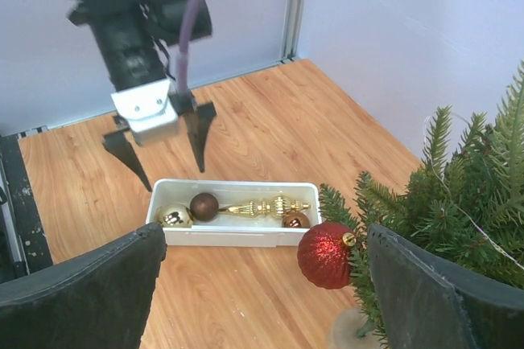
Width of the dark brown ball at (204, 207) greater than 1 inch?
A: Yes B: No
A
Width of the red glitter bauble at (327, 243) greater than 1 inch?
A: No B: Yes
B
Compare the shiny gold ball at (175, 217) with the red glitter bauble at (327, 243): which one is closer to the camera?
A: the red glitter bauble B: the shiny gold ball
A
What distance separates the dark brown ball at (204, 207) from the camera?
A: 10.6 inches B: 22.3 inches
B
